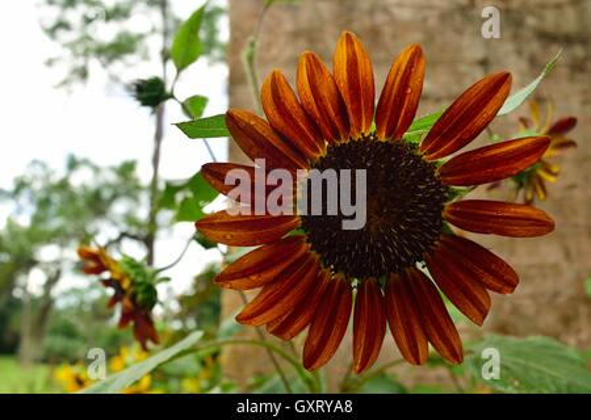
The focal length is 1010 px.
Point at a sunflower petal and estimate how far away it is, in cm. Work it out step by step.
Location: (493, 162)
Endpoints: (440, 176), (549, 143)
Size in the image = sqrt((549 - 440)^2 + (176 - 143)^2) = 114 px
True size: about 3.8 cm
Depth = focal length * true size / size in the image = 1010 * 3.8 / 114 = 33.7 cm
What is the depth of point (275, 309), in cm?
34.1
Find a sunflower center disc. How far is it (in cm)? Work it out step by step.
Location: (385, 208)
Endpoints: (348, 274), (411, 146)
Size in the image = sqrt((411 - 348)^2 + (274 - 146)^2) = 143 px
True size: about 5.0 cm
Depth = focal length * true size / size in the image = 1010 * 5.0 / 143 = 35.3 cm
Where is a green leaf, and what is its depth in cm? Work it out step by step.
Location: (503, 110)
Endpoints: (403, 137), (561, 53)
Size in the image = sqrt((561 - 403)^2 + (137 - 53)^2) = 179 px
True size: about 6.2 cm
Depth = focal length * true size / size in the image = 1010 * 6.2 / 179 = 35.0 cm
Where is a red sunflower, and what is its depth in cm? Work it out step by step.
Location: (393, 210)
Endpoints: (317, 368), (414, 45)
Size in the image = sqrt((414 - 317)^2 + (368 - 45)^2) = 337 px
True size: about 11.5 cm
Depth = focal length * true size / size in the image = 1010 * 11.5 / 337 = 34.5 cm
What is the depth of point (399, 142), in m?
0.350
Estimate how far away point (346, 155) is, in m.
0.351
